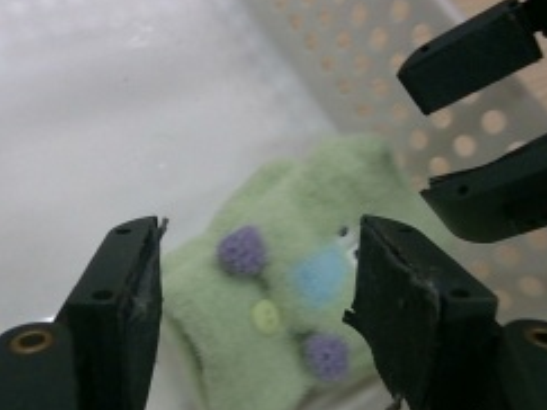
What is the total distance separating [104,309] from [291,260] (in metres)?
0.102

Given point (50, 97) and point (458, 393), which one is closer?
point (458, 393)

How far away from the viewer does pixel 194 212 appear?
0.215m

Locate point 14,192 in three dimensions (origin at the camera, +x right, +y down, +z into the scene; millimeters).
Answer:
(-106, -5, 190)

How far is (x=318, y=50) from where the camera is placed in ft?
0.833

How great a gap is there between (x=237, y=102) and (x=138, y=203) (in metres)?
0.079

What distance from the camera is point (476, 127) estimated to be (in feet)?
0.666

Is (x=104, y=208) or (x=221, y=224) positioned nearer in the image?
(x=221, y=224)

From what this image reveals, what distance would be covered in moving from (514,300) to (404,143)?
82 mm

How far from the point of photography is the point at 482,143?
0.666 ft

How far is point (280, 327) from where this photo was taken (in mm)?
164

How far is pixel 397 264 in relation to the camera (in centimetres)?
8.6

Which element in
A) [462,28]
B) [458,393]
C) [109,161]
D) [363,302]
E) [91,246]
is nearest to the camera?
[458,393]

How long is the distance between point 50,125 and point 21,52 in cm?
4.3

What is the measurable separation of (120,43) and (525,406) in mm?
237

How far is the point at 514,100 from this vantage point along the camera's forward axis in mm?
188

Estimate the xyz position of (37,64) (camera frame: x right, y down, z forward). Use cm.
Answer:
(-11.1, -6.6, 22.1)

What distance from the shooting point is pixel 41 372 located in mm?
58

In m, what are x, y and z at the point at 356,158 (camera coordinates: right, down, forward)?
(0.030, -0.017, 0.184)

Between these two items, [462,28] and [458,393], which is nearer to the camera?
[458,393]

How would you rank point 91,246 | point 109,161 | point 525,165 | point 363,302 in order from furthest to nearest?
1. point 109,161
2. point 91,246
3. point 525,165
4. point 363,302

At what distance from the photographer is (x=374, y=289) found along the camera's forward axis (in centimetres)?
9.4

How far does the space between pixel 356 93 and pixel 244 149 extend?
0.200 feet
